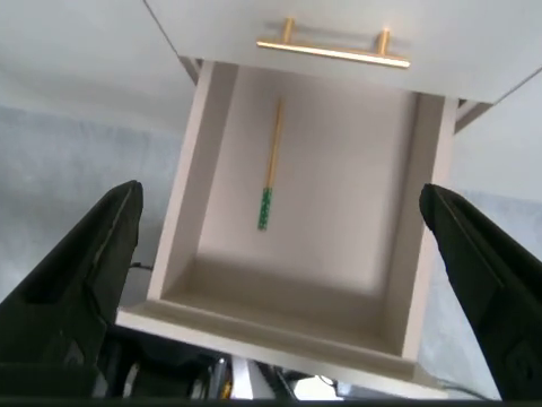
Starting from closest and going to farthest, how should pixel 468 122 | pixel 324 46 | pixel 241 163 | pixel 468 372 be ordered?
1. pixel 324 46
2. pixel 468 122
3. pixel 241 163
4. pixel 468 372

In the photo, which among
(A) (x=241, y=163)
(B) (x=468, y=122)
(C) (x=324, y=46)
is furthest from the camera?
(A) (x=241, y=163)

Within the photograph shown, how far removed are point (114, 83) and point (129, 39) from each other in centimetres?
18.9

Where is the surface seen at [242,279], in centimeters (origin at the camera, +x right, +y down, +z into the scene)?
(-5.0, 13.0, 62.6)

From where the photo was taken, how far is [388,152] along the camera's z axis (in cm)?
64.4

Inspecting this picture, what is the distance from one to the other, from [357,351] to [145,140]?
32.70 inches

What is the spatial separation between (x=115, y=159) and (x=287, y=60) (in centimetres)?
78.6

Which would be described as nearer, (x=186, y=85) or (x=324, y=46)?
(x=324, y=46)

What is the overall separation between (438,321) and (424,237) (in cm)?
54.4

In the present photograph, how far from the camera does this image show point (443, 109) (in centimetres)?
49.5

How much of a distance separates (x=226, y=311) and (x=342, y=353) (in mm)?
174

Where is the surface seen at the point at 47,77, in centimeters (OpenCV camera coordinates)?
(-40.2, -22.7, 64.2)

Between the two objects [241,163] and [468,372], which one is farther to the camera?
[468,372]

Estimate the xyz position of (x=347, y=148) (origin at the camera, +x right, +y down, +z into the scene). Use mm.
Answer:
(132, -96, 651)

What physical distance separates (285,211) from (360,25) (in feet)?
1.194

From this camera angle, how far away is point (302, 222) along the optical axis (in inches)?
25.34

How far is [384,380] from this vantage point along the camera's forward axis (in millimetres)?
430

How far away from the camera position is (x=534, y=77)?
0.371 metres

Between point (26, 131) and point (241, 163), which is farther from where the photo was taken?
point (26, 131)

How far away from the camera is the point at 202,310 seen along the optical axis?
51.3 centimetres

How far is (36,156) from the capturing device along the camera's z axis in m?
1.068

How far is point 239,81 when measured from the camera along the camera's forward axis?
65.2 centimetres

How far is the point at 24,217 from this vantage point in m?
1.055
